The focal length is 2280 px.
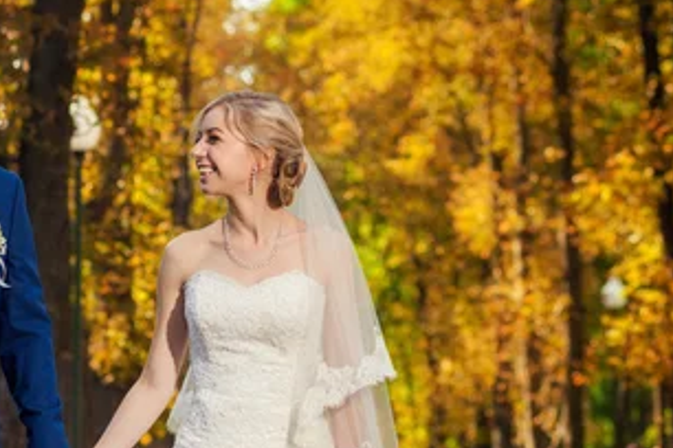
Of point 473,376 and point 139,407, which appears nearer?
point 139,407

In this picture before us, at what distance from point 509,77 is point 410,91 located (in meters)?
8.34

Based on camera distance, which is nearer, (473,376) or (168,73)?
(168,73)

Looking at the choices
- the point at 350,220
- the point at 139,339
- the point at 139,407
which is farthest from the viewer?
the point at 350,220

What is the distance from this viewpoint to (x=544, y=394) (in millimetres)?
41957

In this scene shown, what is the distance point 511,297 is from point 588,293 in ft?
48.5

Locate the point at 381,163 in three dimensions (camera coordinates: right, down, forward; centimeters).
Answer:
(101, -135, 5103)

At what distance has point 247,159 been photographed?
8.33 metres

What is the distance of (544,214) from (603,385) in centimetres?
3369

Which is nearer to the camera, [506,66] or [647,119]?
[647,119]

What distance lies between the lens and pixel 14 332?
22.7ft

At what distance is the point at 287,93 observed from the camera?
1578 inches

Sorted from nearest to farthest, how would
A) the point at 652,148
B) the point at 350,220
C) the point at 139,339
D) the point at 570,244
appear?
the point at 652,148, the point at 139,339, the point at 570,244, the point at 350,220

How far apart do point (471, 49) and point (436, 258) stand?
1679cm

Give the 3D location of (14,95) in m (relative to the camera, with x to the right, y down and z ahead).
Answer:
(-2.93, -1.17, 20.57)

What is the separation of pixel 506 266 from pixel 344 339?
33800 mm

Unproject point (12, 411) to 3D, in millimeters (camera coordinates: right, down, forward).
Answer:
(-2874, 1668, 20093)

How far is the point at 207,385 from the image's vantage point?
839cm

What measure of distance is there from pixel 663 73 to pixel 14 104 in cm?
1074

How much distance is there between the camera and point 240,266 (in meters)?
8.54

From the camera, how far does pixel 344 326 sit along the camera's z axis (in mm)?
8411

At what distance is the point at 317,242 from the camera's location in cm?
852

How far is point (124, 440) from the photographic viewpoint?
8.10 metres
